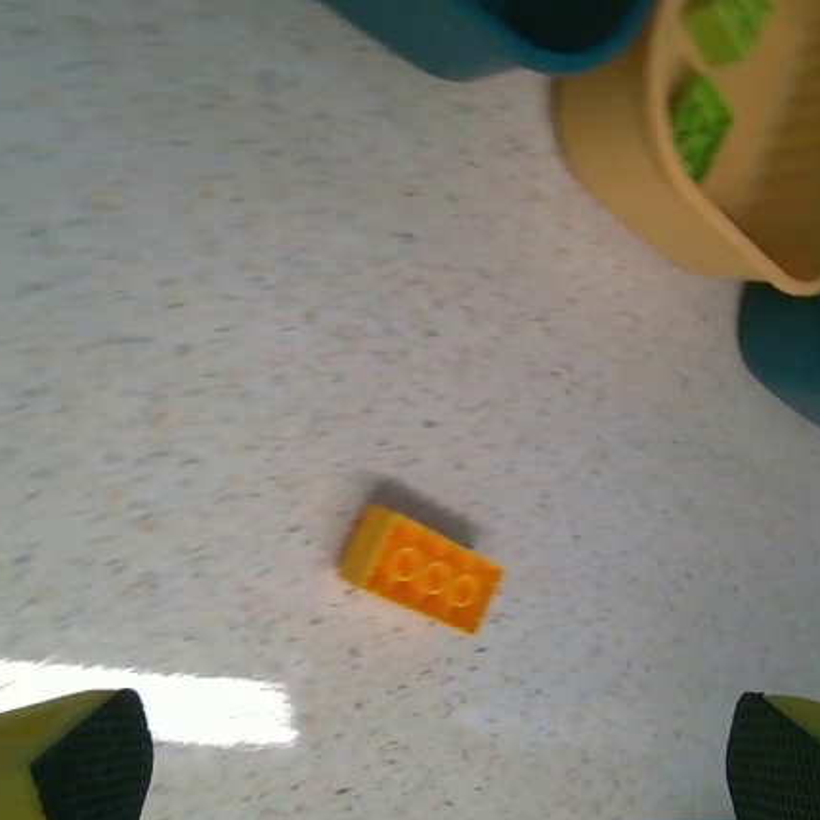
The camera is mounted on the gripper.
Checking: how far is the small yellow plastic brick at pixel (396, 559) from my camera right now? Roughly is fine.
28 centimeters
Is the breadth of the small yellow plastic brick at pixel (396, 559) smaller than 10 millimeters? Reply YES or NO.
NO
